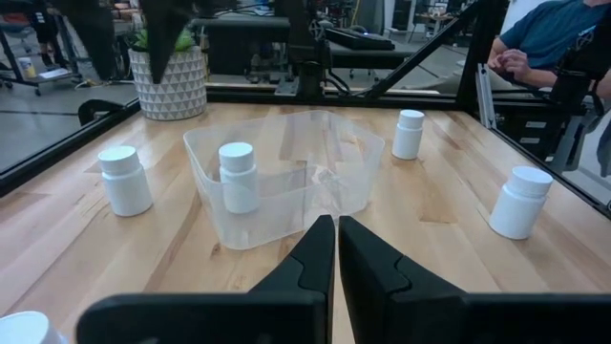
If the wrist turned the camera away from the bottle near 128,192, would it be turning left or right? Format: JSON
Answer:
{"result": "right"}
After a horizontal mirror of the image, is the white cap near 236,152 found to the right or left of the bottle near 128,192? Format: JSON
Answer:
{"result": "left"}
